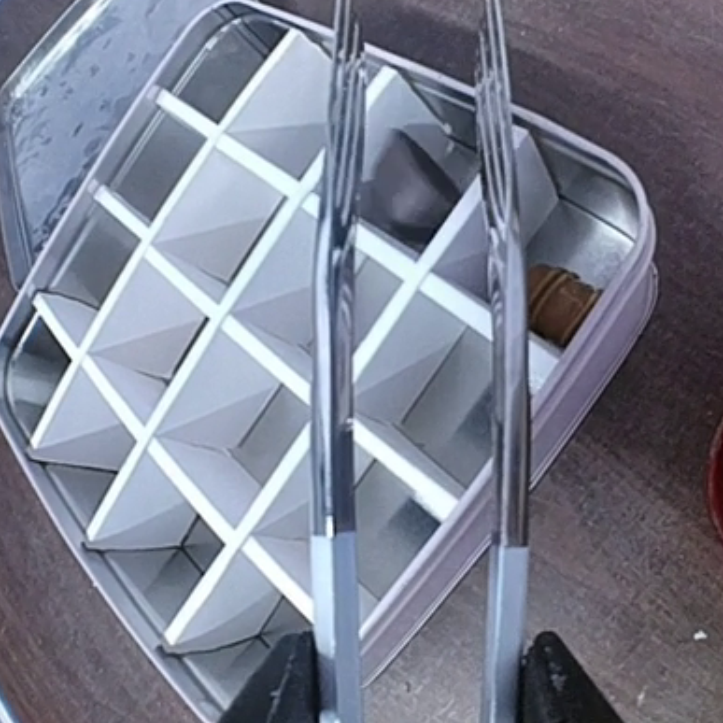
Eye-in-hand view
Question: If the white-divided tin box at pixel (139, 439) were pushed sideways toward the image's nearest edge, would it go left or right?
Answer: Left.

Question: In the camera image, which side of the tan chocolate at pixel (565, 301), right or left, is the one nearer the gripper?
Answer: Left.

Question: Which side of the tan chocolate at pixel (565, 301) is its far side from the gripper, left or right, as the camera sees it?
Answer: Right.

